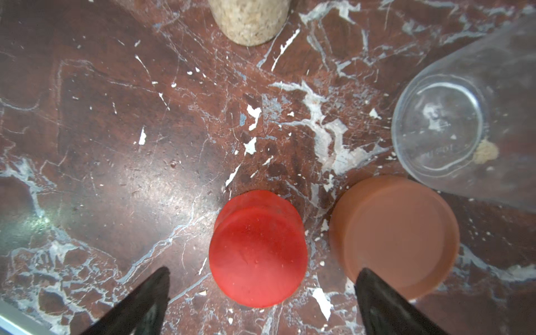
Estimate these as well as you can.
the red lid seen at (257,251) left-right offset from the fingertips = Left 0.3 cm
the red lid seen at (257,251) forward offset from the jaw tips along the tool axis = 2.5 cm
